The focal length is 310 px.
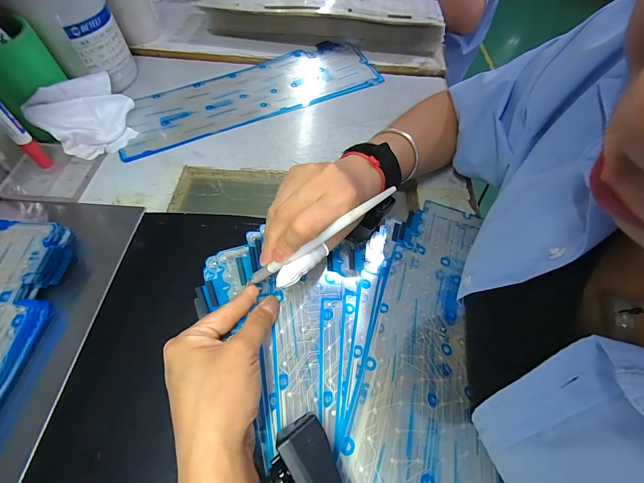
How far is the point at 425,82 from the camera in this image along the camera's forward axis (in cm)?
50.8

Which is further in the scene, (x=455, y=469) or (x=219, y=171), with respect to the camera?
(x=219, y=171)

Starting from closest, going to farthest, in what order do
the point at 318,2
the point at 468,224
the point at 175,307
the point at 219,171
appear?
the point at 175,307, the point at 468,224, the point at 219,171, the point at 318,2

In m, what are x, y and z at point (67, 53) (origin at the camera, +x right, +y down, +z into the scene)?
(-0.332, -0.246, 0.398)

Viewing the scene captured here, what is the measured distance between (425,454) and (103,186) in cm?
43.6

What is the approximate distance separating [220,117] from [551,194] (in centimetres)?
41.8

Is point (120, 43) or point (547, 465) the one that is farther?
point (120, 43)

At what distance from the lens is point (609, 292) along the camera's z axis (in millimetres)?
187

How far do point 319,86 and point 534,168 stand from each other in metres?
0.360

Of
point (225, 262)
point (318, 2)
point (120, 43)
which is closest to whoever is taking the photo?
point (225, 262)

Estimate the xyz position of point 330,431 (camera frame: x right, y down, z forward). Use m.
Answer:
(0.006, 0.139, 0.227)

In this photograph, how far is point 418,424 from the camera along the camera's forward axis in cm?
23.6

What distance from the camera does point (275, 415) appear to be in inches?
8.98

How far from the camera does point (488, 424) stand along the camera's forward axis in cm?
21.3

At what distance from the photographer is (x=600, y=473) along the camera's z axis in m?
0.154

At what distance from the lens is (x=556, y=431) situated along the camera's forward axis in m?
0.175

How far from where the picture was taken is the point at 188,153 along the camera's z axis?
41.4 centimetres

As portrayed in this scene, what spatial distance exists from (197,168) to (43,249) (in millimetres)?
179

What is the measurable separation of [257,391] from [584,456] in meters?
0.181

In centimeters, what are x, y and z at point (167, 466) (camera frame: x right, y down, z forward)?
(-11.9, 17.2, 24.0)

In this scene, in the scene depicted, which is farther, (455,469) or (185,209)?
(185,209)

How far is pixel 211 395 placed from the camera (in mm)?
179

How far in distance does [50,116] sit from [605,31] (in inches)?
21.39
